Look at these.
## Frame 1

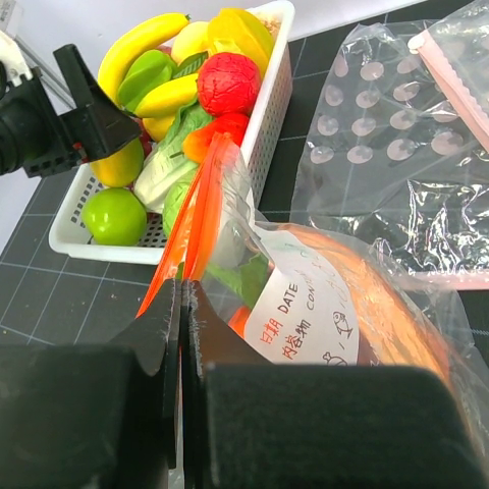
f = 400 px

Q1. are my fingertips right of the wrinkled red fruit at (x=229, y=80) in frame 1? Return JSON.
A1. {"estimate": false}

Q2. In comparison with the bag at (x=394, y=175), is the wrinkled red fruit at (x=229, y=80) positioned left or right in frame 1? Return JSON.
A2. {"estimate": "left"}

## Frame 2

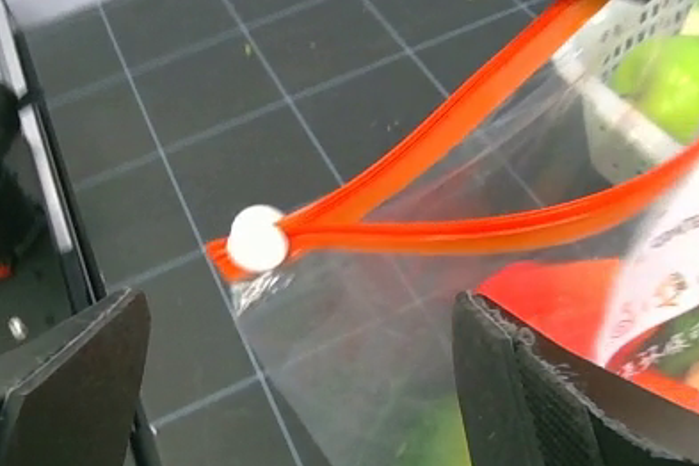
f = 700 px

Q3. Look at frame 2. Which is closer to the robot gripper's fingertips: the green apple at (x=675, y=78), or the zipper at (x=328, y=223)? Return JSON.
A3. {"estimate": "zipper"}

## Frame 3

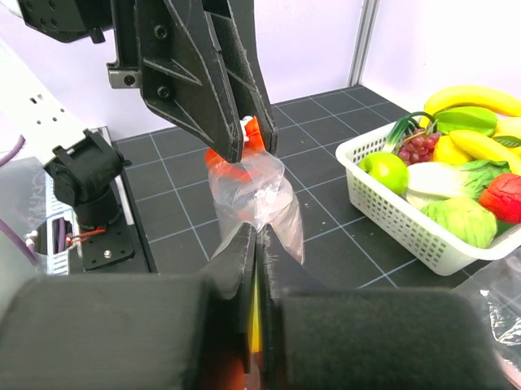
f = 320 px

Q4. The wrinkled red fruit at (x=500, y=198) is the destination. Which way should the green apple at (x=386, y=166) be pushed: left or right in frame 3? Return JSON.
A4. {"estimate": "right"}

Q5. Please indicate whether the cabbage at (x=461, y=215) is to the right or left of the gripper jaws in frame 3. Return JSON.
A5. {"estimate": "right"}

